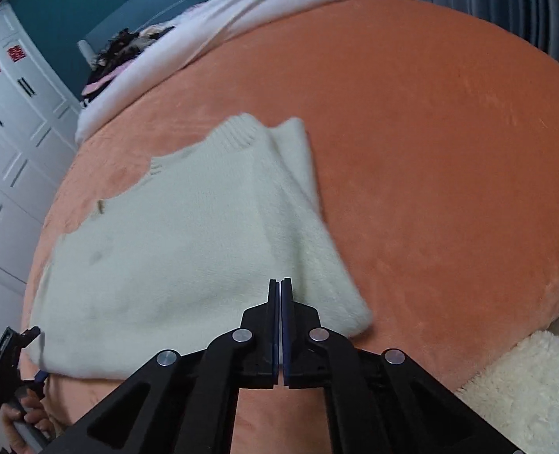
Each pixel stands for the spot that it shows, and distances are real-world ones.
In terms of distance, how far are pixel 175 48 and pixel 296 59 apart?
62.7 centimetres

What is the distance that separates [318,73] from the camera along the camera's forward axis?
32.1 centimetres

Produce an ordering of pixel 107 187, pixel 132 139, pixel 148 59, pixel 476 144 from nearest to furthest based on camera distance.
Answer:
pixel 476 144, pixel 107 187, pixel 132 139, pixel 148 59

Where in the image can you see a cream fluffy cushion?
(522, 391)

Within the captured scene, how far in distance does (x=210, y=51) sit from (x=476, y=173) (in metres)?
0.948

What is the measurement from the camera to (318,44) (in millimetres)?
405

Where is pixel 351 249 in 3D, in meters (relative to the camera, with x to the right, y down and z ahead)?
(0.050, 0.016, 0.166)

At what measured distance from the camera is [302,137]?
0.762ft

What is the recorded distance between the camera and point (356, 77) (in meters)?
0.284

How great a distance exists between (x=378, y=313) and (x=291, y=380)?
0.094 meters

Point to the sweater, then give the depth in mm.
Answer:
(186, 247), 197 mm

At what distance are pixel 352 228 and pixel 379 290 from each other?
5.1 cm

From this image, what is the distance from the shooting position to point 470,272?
124 mm

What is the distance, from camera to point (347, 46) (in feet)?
1.190

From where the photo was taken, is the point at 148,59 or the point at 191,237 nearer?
the point at 191,237

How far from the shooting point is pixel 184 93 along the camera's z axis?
1.646 ft

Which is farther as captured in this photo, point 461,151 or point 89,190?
point 89,190

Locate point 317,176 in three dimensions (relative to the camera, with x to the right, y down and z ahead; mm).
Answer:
(34, -45, 210)

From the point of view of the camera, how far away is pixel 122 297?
0.629ft
